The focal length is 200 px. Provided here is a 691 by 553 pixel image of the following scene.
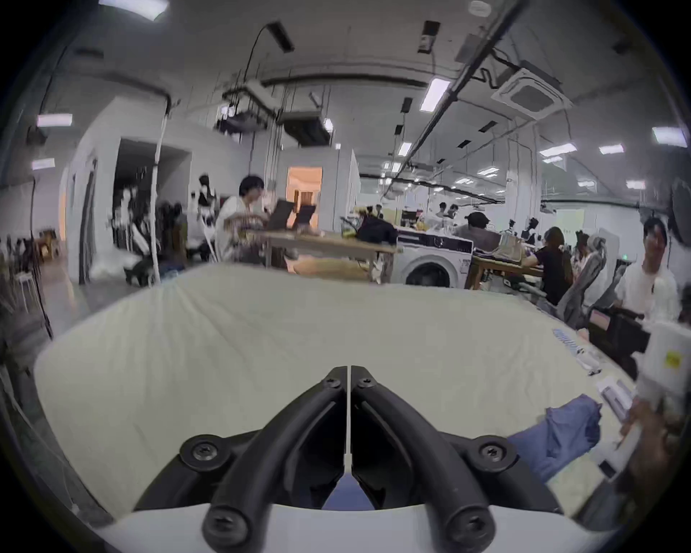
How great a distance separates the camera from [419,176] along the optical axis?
694.3 centimetres

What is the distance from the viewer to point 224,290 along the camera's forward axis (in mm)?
680

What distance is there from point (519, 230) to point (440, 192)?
3.415 metres

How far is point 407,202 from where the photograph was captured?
7084 mm

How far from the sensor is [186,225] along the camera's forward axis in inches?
136.62

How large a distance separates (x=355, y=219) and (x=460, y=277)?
91.2cm

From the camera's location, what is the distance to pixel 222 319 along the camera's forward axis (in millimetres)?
499

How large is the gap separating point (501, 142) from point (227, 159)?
27.485 ft

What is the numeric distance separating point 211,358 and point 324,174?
20.437 feet

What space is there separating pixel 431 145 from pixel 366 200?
3460 millimetres

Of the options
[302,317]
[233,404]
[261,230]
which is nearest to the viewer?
[233,404]

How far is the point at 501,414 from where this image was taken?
0.873ft

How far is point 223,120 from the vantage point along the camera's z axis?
360.9cm

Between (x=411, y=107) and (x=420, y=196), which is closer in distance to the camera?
(x=411, y=107)

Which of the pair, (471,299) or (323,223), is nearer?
(471,299)

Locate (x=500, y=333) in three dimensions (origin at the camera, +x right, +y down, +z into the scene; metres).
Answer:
(0.554, 0.201, 0.580)

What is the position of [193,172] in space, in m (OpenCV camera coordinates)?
(-3.351, -2.297, 3.307)

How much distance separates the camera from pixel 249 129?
440.9cm

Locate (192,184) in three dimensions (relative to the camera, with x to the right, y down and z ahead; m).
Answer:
(-3.383, -2.036, 3.380)

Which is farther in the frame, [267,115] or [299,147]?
[299,147]

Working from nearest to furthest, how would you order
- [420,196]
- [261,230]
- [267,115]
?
1. [261,230]
2. [267,115]
3. [420,196]

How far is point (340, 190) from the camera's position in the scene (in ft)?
19.040

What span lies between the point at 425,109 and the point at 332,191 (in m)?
3.536
